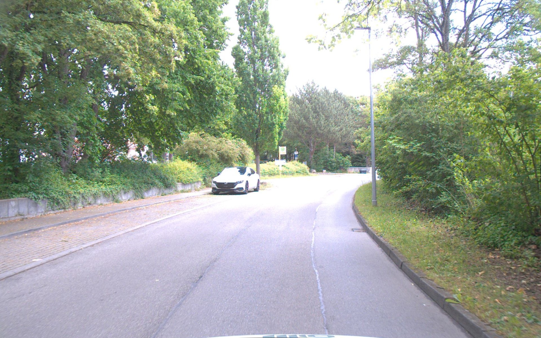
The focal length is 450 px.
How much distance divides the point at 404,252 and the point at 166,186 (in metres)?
16.3

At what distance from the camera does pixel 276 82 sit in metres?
30.3

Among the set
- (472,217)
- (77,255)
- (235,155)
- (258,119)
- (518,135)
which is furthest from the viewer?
(235,155)

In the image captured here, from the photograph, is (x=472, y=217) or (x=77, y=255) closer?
(x=77, y=255)

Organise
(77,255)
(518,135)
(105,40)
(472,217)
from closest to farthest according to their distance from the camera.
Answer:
(77,255)
(518,135)
(105,40)
(472,217)

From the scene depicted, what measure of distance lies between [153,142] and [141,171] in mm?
3758

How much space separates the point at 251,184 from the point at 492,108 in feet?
58.8

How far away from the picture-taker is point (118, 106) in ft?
72.3

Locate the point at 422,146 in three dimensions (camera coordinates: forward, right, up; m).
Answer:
(13.87, 4.50, 0.59)

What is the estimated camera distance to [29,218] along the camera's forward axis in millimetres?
12187

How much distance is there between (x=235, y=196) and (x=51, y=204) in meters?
9.89

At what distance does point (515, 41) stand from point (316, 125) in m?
63.7

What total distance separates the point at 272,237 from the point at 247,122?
2043cm

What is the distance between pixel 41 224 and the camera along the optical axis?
10847 mm

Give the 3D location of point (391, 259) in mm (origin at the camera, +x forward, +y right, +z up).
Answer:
(7779, 1991, -1515)

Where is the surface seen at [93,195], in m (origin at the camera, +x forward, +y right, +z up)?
(15.84, -6.31, -0.98)

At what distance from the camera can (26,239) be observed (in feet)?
30.1

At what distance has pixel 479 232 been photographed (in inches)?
327

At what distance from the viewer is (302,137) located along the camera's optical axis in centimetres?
7189

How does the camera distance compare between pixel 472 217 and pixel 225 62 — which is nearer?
pixel 472 217

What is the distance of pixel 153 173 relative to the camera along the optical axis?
21027 mm

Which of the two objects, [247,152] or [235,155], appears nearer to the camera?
[235,155]

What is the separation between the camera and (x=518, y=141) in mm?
8520
